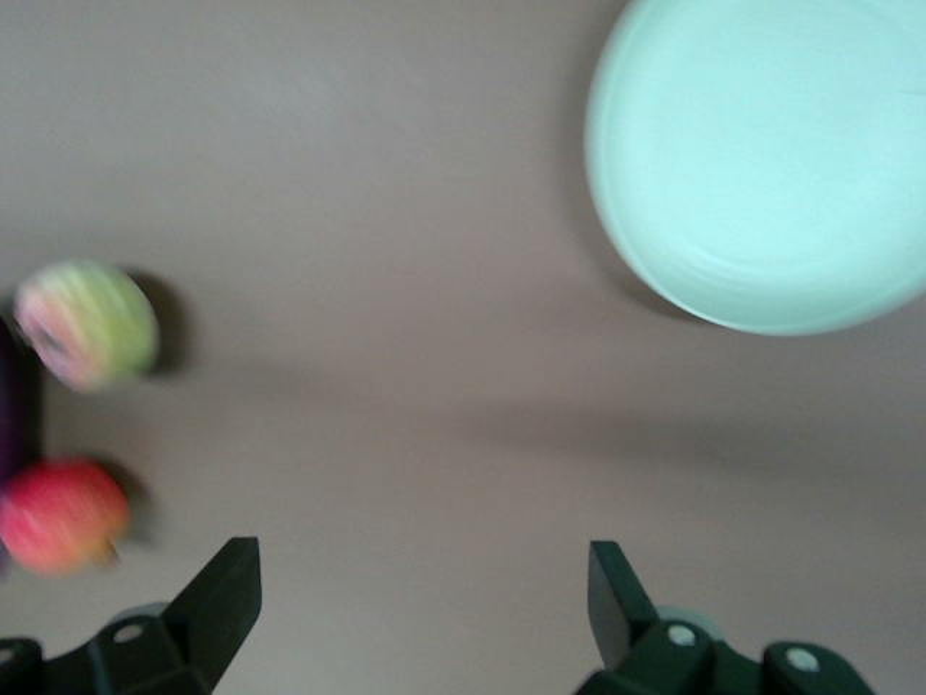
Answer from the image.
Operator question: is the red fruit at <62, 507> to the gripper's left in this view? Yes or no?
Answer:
Yes.
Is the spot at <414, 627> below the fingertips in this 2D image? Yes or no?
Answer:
Yes.
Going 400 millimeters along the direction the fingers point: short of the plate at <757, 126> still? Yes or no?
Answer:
No.
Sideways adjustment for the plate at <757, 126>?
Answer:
18.3 centimeters to the right.
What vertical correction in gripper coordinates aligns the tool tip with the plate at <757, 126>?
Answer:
17.0 centimeters up.
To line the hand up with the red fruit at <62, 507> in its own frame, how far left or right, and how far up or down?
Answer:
28.2 centimeters to the left, 8.3 centimeters down.
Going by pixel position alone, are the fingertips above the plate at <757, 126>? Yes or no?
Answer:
No.
